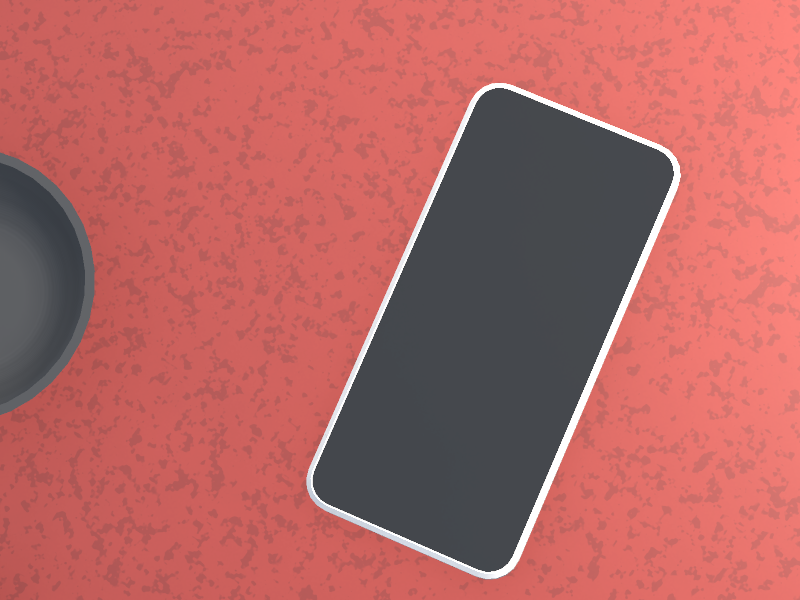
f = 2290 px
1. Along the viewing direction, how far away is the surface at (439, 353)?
The surface at (439, 353) is at a depth of 27.6 in.
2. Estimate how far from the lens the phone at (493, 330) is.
Along the camera's viewing axis, the phone at (493, 330) is 27.6 in out.
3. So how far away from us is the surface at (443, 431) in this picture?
The surface at (443, 431) is at a depth of 27.4 in.
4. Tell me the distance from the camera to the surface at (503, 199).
Judging by eye, the surface at (503, 199) is 27.8 in from the camera.
